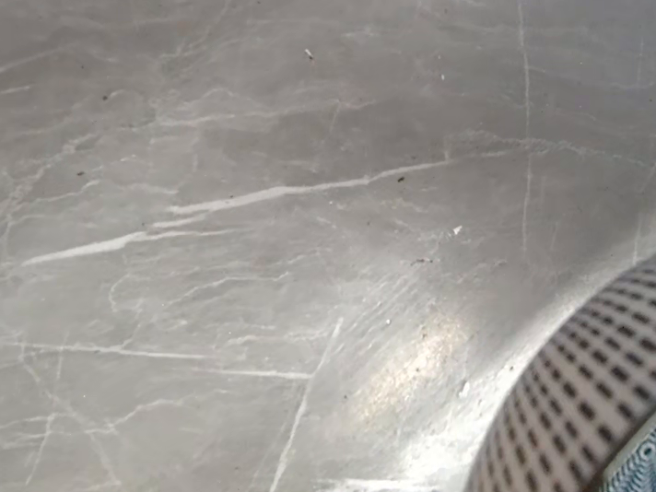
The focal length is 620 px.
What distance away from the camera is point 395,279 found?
0.20 m

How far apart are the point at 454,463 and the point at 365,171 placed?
0.10 meters

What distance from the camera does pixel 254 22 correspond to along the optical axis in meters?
0.18

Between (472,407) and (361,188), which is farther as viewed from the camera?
(472,407)

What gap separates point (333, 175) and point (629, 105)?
10.1 centimetres

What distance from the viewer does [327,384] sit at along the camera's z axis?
21.4cm

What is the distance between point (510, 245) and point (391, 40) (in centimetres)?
7.5

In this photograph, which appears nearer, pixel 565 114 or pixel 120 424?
pixel 565 114

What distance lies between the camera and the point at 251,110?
0.19 meters

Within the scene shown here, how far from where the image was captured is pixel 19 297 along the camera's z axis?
0.20m

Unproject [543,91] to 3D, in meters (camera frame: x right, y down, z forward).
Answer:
(0.069, -0.047, 0.188)

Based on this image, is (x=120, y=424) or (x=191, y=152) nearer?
(x=191, y=152)

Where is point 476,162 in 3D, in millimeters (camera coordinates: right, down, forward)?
(48, -25, 194)

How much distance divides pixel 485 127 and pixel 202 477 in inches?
5.50

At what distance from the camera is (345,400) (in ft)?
0.71

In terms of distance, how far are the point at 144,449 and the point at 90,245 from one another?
0.06 metres

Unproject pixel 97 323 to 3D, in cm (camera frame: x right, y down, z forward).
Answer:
(-6.5, 2.0, 20.6)

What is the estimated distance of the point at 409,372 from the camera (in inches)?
8.42

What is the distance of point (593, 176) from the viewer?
196 millimetres

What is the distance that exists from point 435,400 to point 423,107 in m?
0.10

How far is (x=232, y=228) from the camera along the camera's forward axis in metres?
0.20
